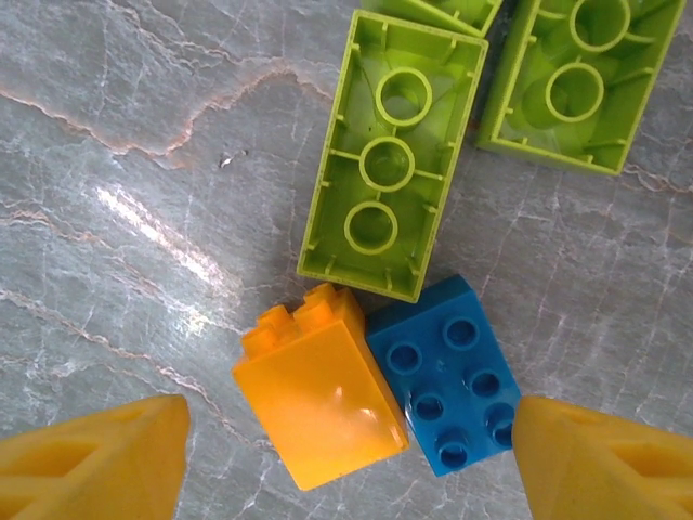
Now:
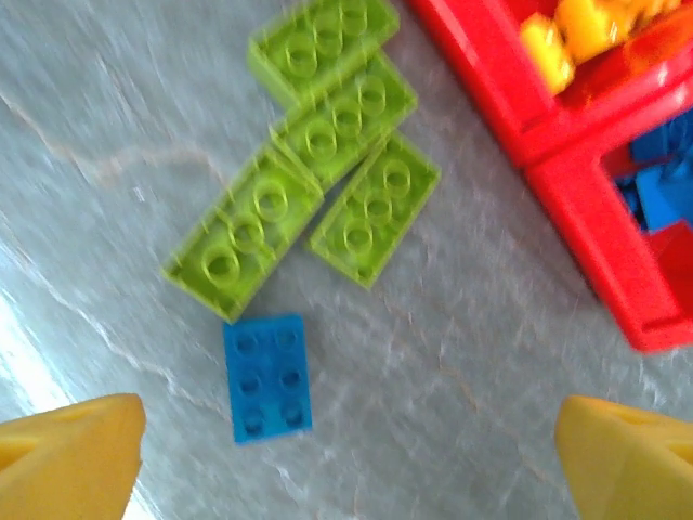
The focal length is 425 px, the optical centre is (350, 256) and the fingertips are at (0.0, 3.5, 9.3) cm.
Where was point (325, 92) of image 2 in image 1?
out of view
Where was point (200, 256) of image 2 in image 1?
[333, 222]
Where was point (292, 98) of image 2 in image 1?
out of view
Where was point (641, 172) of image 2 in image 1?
out of view
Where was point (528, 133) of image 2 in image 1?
out of view
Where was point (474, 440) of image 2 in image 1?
out of view
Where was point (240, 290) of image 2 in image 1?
[413, 249]
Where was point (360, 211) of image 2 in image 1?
[560, 37]
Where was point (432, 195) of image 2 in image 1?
out of view
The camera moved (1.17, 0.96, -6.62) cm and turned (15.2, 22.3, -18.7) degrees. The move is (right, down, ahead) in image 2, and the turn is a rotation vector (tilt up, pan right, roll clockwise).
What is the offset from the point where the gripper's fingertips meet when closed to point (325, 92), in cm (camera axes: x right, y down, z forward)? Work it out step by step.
Match in image 1: out of view, so can't triangulate
Estimated depth ≈ 17.9 cm
Right of the camera = (x - centre x) × depth / focal length = (325 - 350) × 17.9 / 425 = -1.1 cm
Down from the camera = (y - centre y) × depth / focal length = (92 - 256) × 17.9 / 425 = -6.9 cm
From the fingertips = (right, down, depth) - fingertips = (-1.1, -6.9, 17.9) - (0.0, 3.5, 9.3) = (-1.1, -10.4, 8.6) cm
Would the fingertips close on that exact spot? no
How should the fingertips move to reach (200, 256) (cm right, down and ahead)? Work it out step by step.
Match in image 1: (333, 222)
Lens distortion: small
Without the rotation = (333, 222) rotated by (-15.2, -22.3, 18.7) degrees = (150, 304)
Shift in x = 150 - 200 = -50 px
Pixels from centre = 150 - 350 = -200 px
Depth = (focal length × move right - pixels from centre × move ahead) / shift = (425 × 1.17 - (-200) × (-6.62)) / (-50) = (497.25 - 1324) / (-50) = -826.75 / (-50) = 16.5 cm
Right of the camera = (x - centre x) × depth / focal length = (200 - 350) × 16.5 / 425 = -5.8 cm
Down from the camera = (y - centre y) × depth / focal length = (256 - 256) × 16.5 / 425 = 0.0 cm
From the fingertips = (right, down, depth) - fingertips = (-5.8, 0.0, 16.5) - (0.0, 3.5, 9.3) = (-5.8, -3.5, 7.2) cm
Would the fingertips close on that exact spot? no
